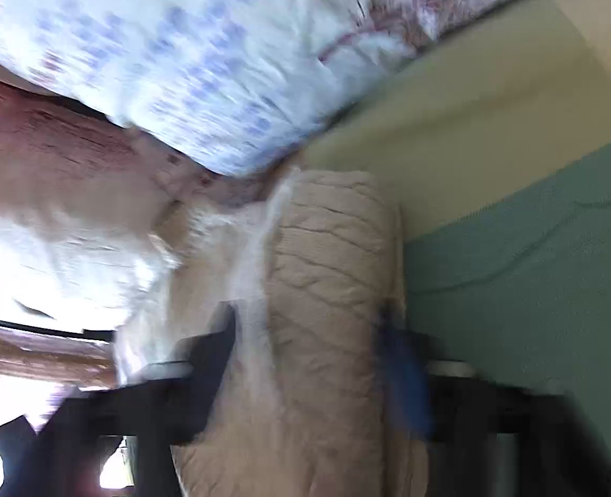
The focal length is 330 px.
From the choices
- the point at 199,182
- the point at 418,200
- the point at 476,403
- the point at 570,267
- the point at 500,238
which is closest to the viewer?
the point at 476,403

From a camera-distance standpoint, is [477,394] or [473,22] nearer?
[477,394]

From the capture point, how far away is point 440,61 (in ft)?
0.45

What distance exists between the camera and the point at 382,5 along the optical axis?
13.3 cm

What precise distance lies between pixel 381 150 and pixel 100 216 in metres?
0.25

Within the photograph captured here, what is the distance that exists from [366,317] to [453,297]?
0.04 meters

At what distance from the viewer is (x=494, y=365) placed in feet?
0.35

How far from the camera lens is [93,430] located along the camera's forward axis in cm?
6.1

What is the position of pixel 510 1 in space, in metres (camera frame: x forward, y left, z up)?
(0.102, -0.101, 0.119)

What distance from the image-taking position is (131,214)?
27.9cm

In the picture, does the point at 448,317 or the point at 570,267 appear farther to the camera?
the point at 448,317

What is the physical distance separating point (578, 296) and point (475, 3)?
14.6 cm

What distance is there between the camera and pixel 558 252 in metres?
0.09

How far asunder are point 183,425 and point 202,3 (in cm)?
17.9

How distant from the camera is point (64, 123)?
0.650 ft

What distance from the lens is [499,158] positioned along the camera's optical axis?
11.5 cm

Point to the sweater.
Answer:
(315, 357)

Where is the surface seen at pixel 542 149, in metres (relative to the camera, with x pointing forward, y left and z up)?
(0.100, -0.093, 0.037)
